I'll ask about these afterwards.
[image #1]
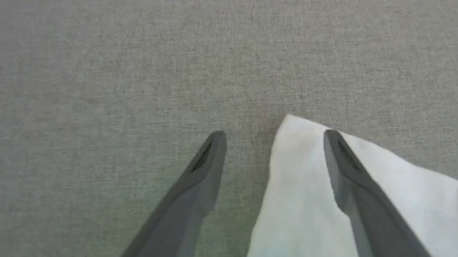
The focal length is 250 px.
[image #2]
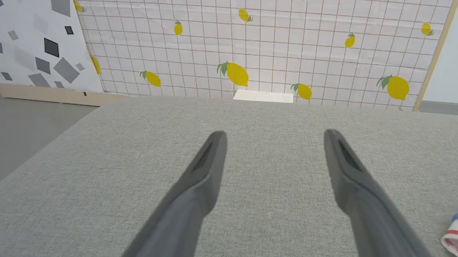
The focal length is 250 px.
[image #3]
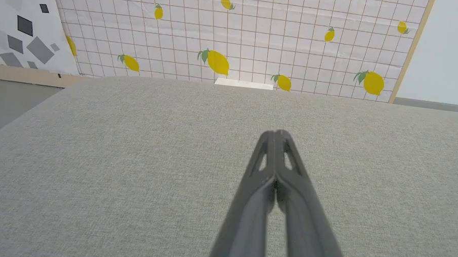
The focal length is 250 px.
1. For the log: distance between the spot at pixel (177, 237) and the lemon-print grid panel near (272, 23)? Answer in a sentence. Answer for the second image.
The distance separating the spot at pixel (177, 237) and the lemon-print grid panel near (272, 23) is roughly 85.4 cm.
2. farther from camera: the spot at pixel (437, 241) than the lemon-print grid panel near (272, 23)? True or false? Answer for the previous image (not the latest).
false
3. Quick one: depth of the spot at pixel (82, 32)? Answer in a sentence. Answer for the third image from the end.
The depth of the spot at pixel (82, 32) is 14.8 cm.
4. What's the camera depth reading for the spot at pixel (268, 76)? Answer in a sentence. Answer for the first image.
The photo places the spot at pixel (268, 76) at a depth of 12.8 cm.
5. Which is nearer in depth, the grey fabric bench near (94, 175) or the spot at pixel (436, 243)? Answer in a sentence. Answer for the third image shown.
Between the spot at pixel (436, 243) and the grey fabric bench near (94, 175), the nearer to the camera turns out to be the spot at pixel (436, 243).
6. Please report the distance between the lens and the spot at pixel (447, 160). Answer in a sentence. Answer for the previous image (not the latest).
The photo places the spot at pixel (447, 160) at a depth of 26.8 cm.
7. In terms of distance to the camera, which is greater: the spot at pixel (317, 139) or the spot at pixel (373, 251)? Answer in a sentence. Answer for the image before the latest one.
Depth comparison of the spot at pixel (317, 139) and the spot at pixel (373, 251): the farther is the spot at pixel (317, 139).
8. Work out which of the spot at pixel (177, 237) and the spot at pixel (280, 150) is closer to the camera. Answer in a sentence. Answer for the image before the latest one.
Comparing the spot at pixel (177, 237) with the spot at pixel (280, 150), the nearer to the camera is the spot at pixel (177, 237).
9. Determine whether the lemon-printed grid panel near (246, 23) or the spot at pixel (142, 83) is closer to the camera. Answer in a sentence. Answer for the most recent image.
In the comparison between the lemon-printed grid panel near (246, 23) and the spot at pixel (142, 83), the closer to the camera is the spot at pixel (142, 83).
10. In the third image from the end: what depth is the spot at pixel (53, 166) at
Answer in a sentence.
The camera sees the spot at pixel (53, 166) at a depth of 12.8 cm.
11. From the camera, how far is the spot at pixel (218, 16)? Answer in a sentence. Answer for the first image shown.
The depth of the spot at pixel (218, 16) is 14.3 cm.
